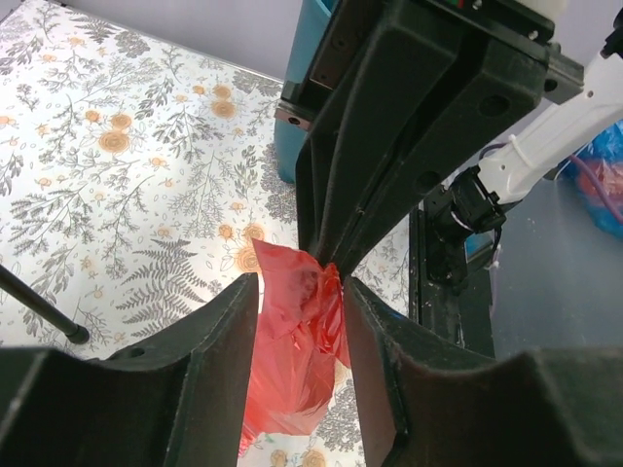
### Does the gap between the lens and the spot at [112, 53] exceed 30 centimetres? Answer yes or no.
Yes.

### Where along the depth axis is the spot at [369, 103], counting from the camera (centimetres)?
11.5 centimetres.

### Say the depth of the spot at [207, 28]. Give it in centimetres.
68.6 centimetres.

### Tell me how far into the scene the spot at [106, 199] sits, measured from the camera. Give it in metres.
0.496 metres.

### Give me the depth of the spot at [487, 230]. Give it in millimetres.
548 millimetres.

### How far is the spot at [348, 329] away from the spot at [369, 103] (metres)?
0.073 metres.

